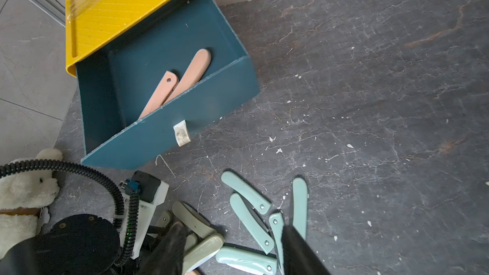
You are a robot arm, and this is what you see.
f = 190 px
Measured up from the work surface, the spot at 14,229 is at 5.1 centimetres.
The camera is 34.8 centimetres above the work surface.
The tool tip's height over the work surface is 24.5 centimetres.
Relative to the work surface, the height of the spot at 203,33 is 15.8 centimetres.
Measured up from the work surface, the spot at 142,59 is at 16.0 centimetres.
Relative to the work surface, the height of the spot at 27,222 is 3.4 centimetres.
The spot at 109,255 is 19.1 centimetres above the work surface.
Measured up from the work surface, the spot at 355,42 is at 0.0 centimetres.
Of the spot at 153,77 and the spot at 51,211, the spot at 51,211 is lower.
